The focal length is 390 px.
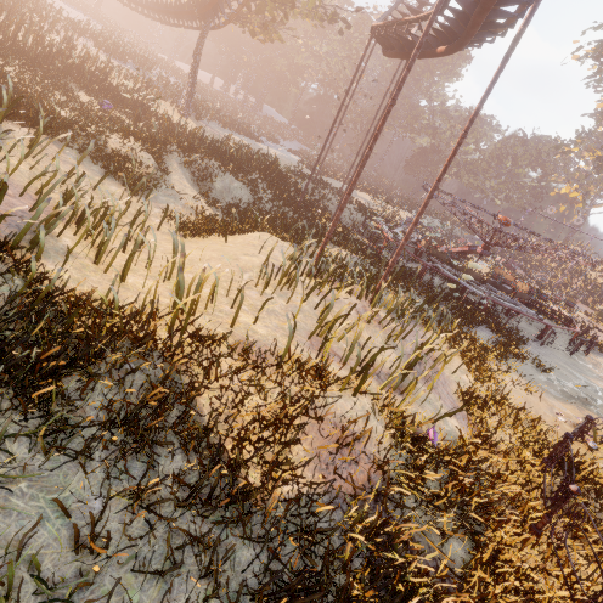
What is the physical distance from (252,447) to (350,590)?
178 cm

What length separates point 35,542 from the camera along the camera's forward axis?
320 centimetres

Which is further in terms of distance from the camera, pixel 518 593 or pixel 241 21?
pixel 241 21

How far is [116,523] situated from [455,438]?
6584 mm

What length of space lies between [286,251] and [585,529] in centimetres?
944

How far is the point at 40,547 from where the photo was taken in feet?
9.79

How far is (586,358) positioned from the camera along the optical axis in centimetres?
1955

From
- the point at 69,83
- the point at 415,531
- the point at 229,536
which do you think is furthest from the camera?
the point at 69,83

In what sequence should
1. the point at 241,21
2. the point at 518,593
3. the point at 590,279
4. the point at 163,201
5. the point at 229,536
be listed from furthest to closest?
the point at 590,279, the point at 241,21, the point at 163,201, the point at 518,593, the point at 229,536

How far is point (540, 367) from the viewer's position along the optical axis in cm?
1460

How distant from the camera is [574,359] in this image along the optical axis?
60.1 ft

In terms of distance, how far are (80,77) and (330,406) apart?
1978 centimetres

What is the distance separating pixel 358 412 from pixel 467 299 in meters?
15.2

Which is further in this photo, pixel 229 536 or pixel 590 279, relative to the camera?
pixel 590 279

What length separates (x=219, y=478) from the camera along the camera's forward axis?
4.10 m

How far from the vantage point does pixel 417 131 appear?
68502 mm

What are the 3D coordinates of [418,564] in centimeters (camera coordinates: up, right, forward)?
(-297, 132, 471)

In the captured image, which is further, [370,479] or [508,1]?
[508,1]

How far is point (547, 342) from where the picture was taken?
17.8 m

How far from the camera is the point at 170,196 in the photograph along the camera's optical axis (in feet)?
44.3

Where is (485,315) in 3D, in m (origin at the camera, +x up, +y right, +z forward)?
(-0.55, 8.22, 17.86)

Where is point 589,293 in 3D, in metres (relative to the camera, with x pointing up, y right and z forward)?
(1.01, 29.61, 41.37)

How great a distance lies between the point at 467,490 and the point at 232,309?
5.06 meters
